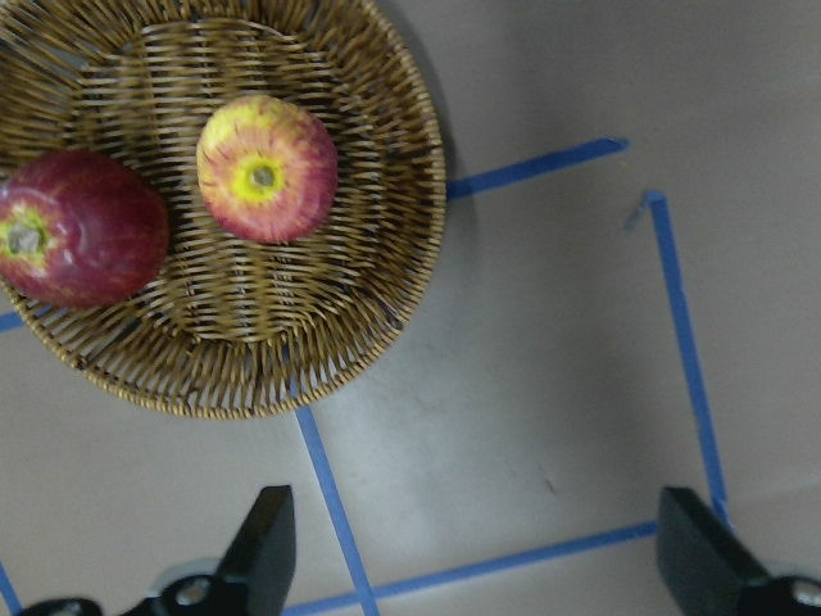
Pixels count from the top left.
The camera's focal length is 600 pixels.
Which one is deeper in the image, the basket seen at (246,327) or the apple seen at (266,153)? The basket
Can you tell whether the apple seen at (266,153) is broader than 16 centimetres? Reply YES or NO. NO
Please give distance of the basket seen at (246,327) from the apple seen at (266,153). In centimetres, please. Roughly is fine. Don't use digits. Twelve centimetres
